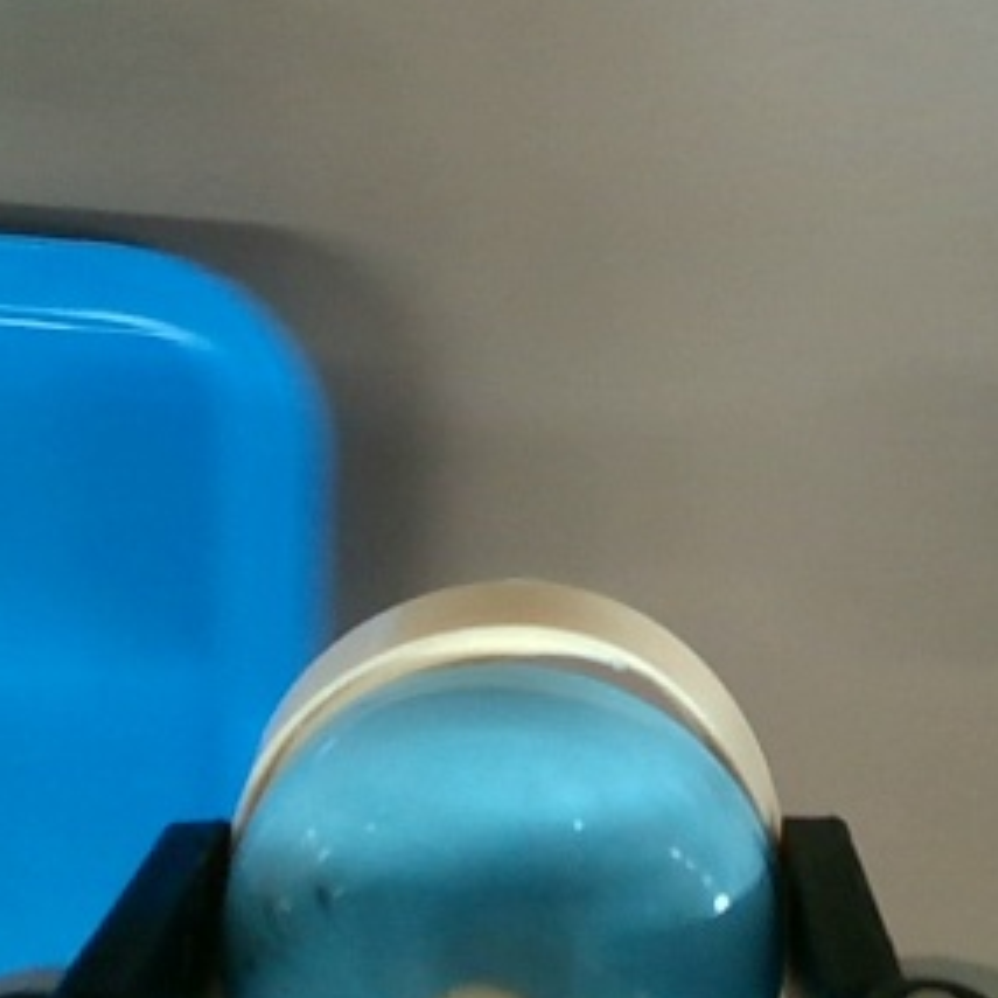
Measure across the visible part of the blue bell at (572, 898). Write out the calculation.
Physical size ≈ 5.5 cm
Endpoints: (225, 898), (779, 898)
Apparent size = 779 − 225 = 554 px
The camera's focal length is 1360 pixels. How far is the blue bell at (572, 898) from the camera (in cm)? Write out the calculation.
Distance from the camera = focal length × physical size / apparent size = 1360 × 5.5 / 554 = 13.5 cm
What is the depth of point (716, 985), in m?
0.13
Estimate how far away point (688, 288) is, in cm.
26.8
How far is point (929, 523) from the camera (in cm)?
28.5
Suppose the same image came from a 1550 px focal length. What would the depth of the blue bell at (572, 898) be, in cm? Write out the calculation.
Distance from the camera = focal length × physical size / apparent size = 1550 × 5.5 / 554 = 15.4 cm
